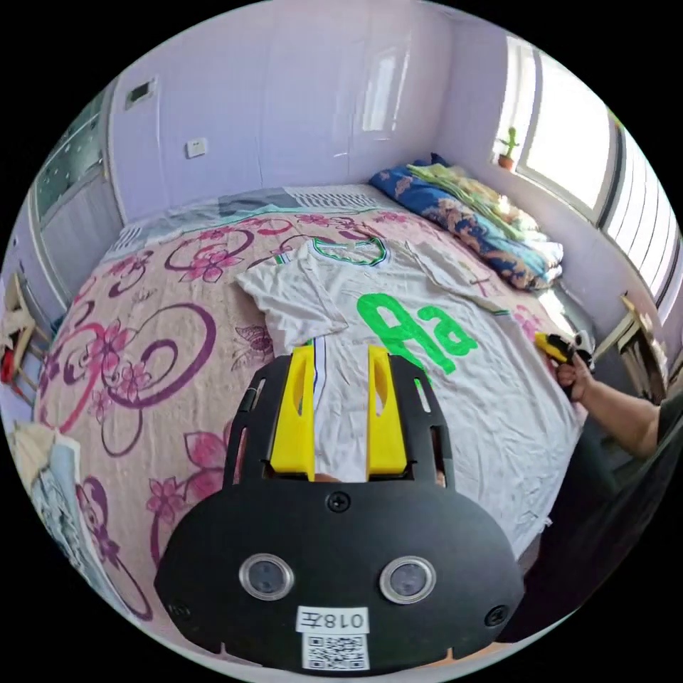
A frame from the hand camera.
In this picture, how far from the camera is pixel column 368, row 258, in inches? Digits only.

18

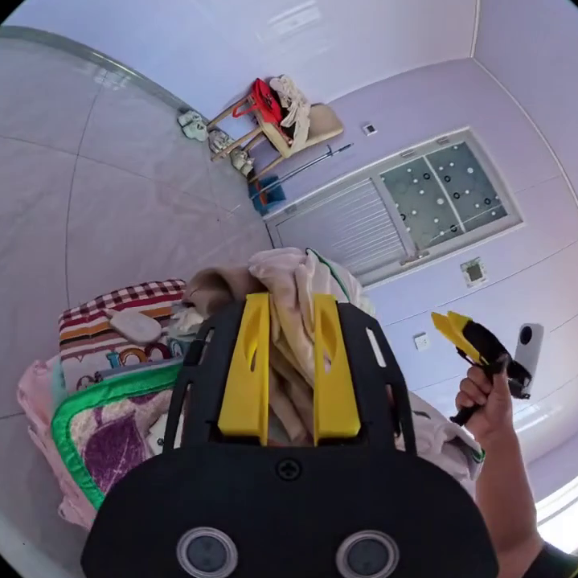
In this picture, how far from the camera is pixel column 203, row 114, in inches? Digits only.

59

